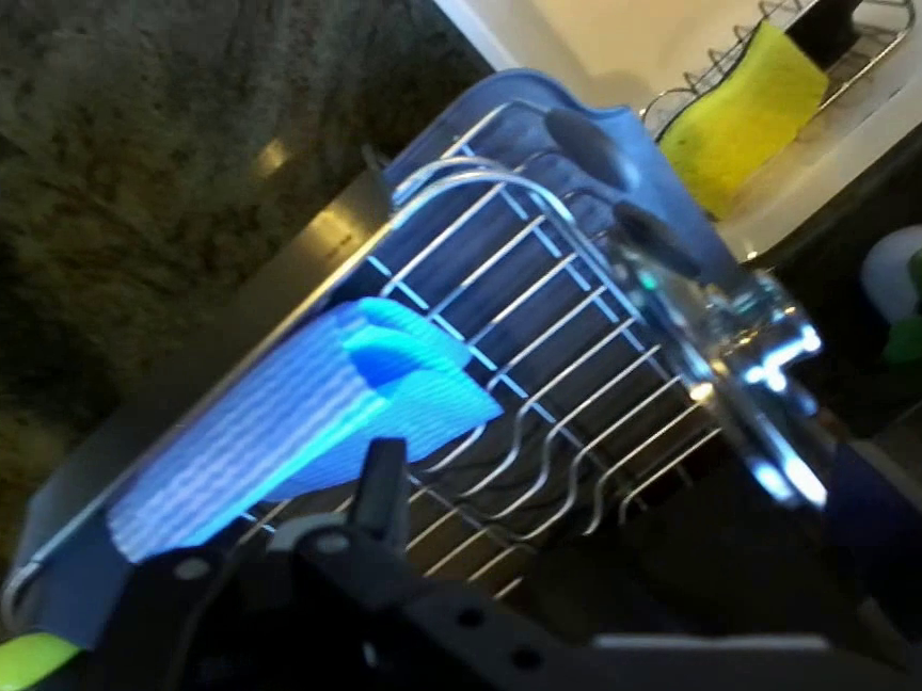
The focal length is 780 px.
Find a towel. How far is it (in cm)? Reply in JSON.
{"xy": [364, 380], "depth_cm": 30.2}
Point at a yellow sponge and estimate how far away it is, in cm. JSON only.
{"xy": [748, 115], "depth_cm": 52.7}
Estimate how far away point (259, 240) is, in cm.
43.6
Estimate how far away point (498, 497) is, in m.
0.508
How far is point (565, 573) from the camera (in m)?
0.503
